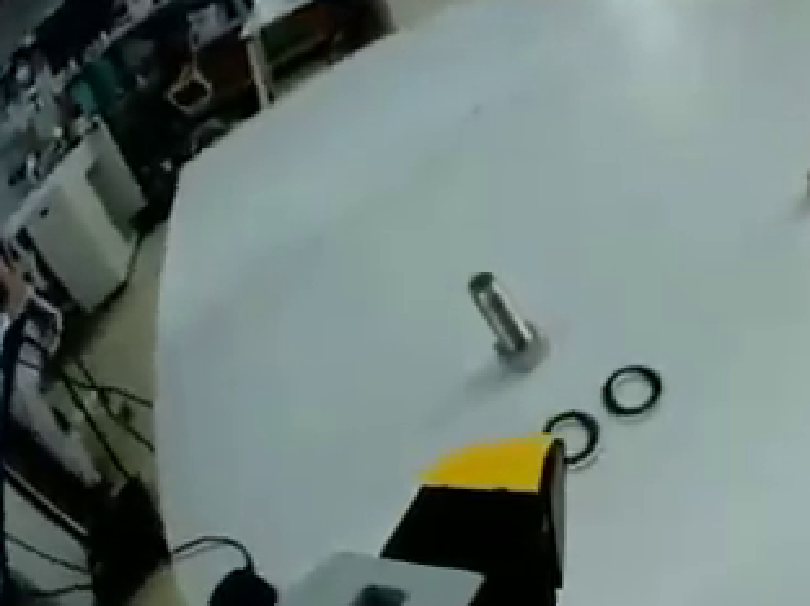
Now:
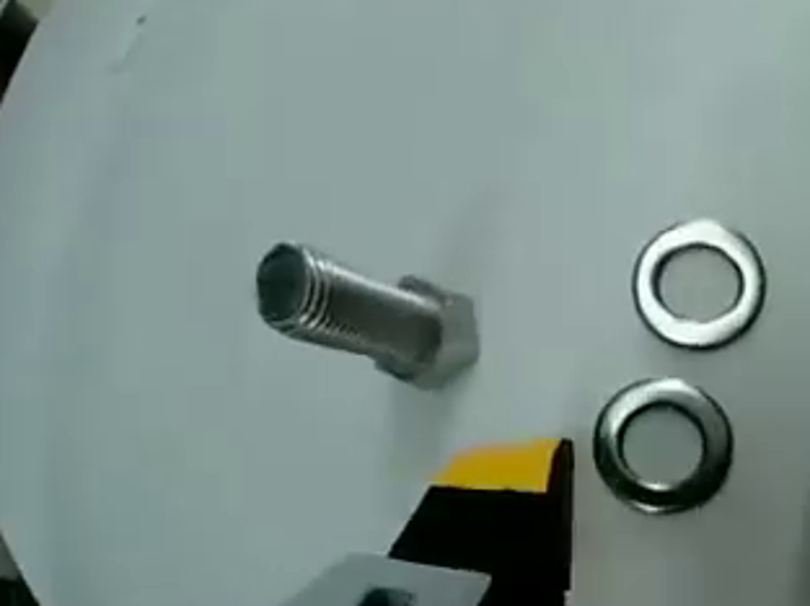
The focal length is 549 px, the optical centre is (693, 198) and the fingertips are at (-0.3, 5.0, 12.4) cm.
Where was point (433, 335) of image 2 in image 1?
[522, 347]
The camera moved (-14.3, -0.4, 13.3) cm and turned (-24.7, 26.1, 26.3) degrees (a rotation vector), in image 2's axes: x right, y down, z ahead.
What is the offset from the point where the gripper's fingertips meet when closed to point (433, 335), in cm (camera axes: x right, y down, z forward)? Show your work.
Same point in image 1: (522, 347)
Lens distortion: too large to triangulate
Depth by eye ≈ 13.1 cm
Right of the camera ≈ -6.9 cm
Down from the camera ≈ 3.6 cm
From the fingertips = (right, down, depth) - fingertips = (-6.9, 3.6, 13.1) - (-0.3, 5.0, 12.4) = (-6.6, -1.4, 0.7) cm
Between the fingers? no
